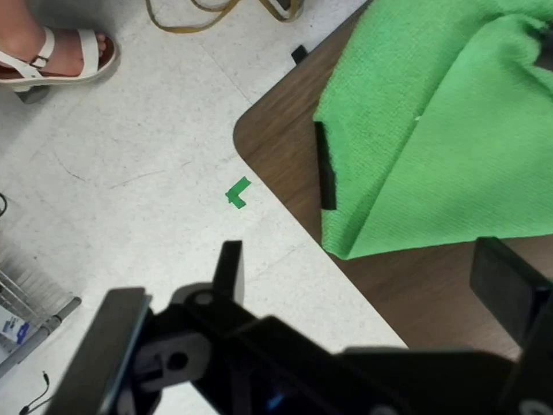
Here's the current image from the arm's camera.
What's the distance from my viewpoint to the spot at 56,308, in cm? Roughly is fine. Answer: around 131 centimetres
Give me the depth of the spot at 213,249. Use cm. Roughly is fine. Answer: around 114 centimetres
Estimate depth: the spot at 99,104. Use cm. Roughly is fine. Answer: around 103 centimetres
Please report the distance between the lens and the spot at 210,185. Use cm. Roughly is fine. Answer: around 106 centimetres
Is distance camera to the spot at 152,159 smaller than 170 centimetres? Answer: yes
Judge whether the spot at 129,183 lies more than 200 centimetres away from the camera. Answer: no
